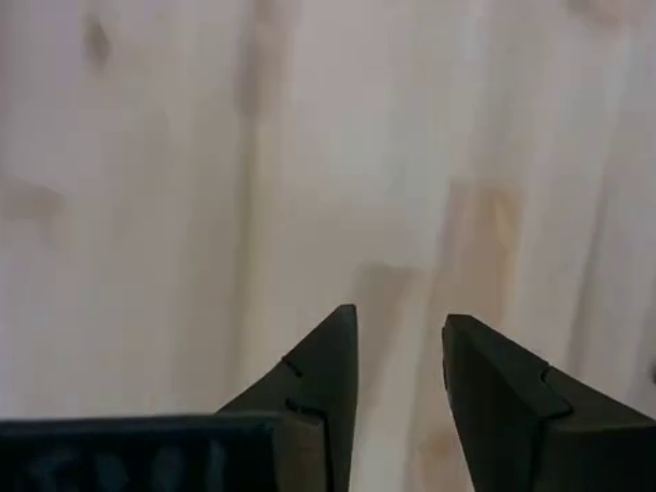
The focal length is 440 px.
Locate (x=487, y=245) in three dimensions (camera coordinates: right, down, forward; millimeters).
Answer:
(86, 0, 231)

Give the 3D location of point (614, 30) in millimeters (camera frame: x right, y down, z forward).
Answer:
(149, -112, 216)

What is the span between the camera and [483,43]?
0.701 ft

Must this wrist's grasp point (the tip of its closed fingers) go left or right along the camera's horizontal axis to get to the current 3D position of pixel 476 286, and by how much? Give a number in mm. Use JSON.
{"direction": "right", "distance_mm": 61}

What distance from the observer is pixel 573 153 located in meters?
0.226

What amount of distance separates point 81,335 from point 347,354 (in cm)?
19.0

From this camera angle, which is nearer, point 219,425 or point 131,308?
point 219,425

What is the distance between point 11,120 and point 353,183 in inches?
6.08

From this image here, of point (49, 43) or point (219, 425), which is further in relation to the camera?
point (49, 43)

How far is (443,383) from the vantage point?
0.793 ft

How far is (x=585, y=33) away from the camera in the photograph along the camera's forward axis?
0.216 metres

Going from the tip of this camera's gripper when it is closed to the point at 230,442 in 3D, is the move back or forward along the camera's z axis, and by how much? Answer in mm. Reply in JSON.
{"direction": "back", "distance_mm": 72}

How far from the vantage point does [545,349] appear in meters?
0.243

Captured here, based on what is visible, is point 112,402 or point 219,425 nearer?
point 219,425

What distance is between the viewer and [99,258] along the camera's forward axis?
0.219 meters

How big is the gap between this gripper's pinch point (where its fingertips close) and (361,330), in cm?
12.8

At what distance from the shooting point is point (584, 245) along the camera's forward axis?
23.4cm

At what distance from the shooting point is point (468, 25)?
0.212 metres

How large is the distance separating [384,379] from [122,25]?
21.2cm

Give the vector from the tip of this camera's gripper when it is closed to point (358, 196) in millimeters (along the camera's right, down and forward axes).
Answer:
(-4, -45, 114)

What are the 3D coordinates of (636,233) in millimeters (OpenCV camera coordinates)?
(175, -7, 235)

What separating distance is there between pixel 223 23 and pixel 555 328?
9.20 inches

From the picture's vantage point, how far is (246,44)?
0.680 feet

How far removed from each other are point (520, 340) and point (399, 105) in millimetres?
145

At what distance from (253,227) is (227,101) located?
6.0 centimetres
